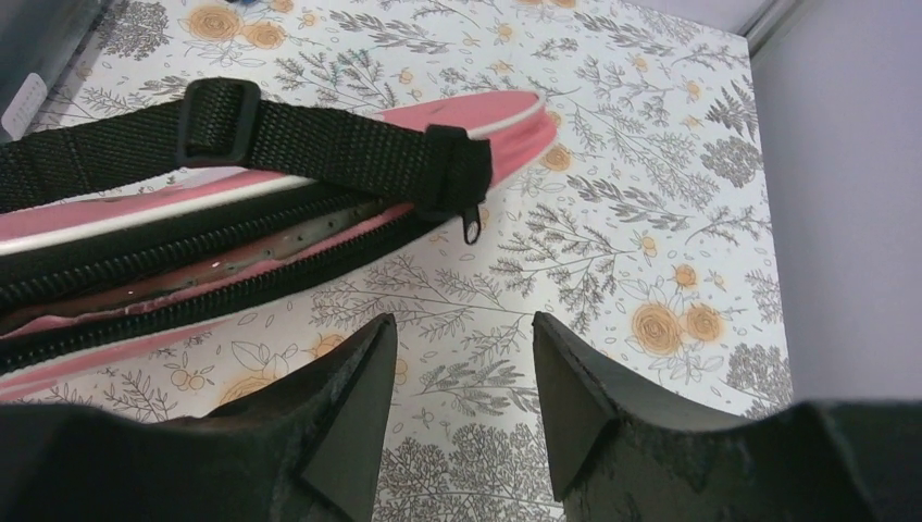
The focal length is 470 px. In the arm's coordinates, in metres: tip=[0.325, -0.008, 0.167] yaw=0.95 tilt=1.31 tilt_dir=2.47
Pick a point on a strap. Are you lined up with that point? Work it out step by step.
Strap: pixel (222, 127)
Spot straight below the gripper: (417, 402)
Offset right in the picture ~ -0.068 m
Offset up in the picture ~ 0.034 m
Picture right, in the arm's axes = (cos(yaw), sin(yaw)) = (cos(0.95), sin(0.95)) = (0.582, 0.813)
Picture up, in the arm's axes = (-sin(yaw), cos(yaw)) = (-0.813, 0.582)
Move = offset right * picture right + offset up * picture up = -0.068 * (0.582, 0.813) + 0.034 * (-0.813, 0.582) = (-0.067, -0.035) m
Goal = tip + move = (0.325, -0.008) + (-0.067, -0.035) = (0.258, -0.043) m
Length of the move = sqrt((-0.067)**2 + (-0.035)**2) = 0.076 m
Lined up (within 0.02 m)? 0.076 >= 0.02, so no
